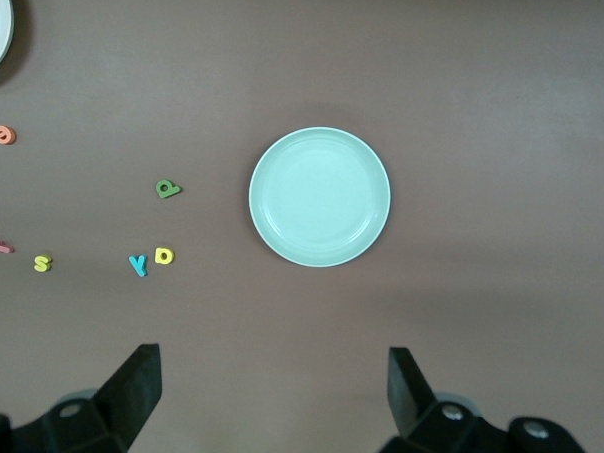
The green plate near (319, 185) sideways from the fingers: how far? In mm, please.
Right by 38 millimetres.
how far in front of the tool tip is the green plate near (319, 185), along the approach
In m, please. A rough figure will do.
0.40 metres.
